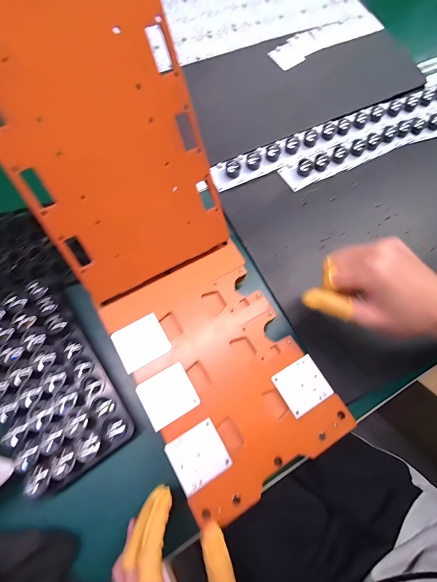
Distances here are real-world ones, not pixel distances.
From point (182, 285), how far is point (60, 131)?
17.5 cm

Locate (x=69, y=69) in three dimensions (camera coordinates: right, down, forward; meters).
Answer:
(-0.109, -0.162, 0.206)

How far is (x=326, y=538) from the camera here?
15.07 inches

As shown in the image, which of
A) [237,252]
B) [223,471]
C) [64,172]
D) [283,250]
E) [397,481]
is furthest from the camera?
[397,481]

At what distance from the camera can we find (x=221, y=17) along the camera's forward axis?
481 millimetres

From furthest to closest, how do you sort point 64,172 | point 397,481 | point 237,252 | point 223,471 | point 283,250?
point 397,481, point 283,250, point 237,252, point 223,471, point 64,172

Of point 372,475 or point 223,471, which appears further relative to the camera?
point 372,475

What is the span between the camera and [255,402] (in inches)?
10.98

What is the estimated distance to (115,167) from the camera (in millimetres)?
249

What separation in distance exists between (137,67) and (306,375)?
0.31 meters

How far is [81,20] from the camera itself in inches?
7.80

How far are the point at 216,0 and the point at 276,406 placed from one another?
652 mm

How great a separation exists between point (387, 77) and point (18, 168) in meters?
0.66

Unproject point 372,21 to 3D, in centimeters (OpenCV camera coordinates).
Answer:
(28.0, -49.0, 51.3)

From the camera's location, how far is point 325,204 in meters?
0.41

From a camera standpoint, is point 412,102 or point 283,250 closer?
point 283,250

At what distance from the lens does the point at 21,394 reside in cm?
27.0

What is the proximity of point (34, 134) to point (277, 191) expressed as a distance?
29.4 centimetres

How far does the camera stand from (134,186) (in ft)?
0.86

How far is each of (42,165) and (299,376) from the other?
0.30m

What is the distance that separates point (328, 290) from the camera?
10.49 inches

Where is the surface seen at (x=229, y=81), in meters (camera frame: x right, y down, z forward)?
(0.019, -0.368, 0.496)
